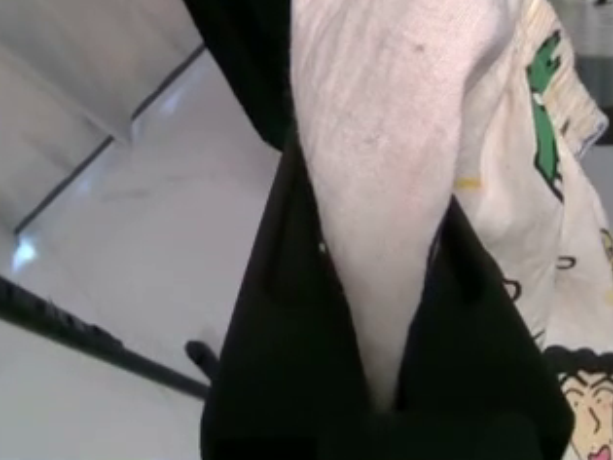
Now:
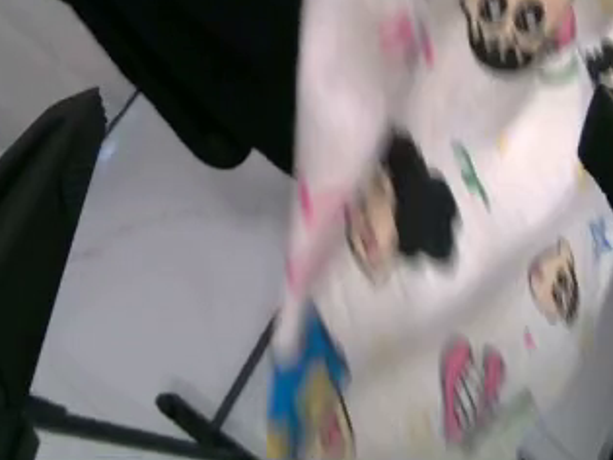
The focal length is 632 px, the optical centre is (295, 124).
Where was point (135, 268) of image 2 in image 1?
[180, 217]
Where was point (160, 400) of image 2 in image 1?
[189, 346]
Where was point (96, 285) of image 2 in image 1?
[140, 227]
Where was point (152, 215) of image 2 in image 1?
[203, 170]
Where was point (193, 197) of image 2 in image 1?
[245, 160]
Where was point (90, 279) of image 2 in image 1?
[135, 220]
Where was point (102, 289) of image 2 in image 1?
[145, 231]
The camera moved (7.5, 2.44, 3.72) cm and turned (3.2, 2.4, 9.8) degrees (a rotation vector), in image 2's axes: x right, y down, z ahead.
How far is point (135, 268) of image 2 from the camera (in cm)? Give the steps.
In image 1: (180, 217)
Lens distortion: small
With the camera's turn undone = (180, 217) rotated by (-3.2, -2.4, -9.8) degrees = (172, 275)
Disparity in x = 172 - 135 = 37 px
Pixels from centre = 172 - 295 = -123 px
Depth = (focal length * move right - pixels from centre * move ahead) / disparity = (632 * 7.5 - (-123) * 3.72) / 37 = (4740 - (-457.56)) / 37 = 5197.56 / 37 = 140.5 cm
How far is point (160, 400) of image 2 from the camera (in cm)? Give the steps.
In image 1: (189, 346)
Lens distortion: small
With the camera's turn undone = (189, 346) rotated by (-3.2, -2.4, -9.8) degrees = (203, 406)
Disparity in x = 203 - 160 = 43 px
Pixels from centre = 203 - 295 = -92 px
Depth = (focal length * move right - pixels from centre * move ahead) / disparity = (632 * 7.5 - (-92) * 3.72) / 43 = (4740 - (-342.24)) / 43 = 5082.24 / 43 = 118.2 cm
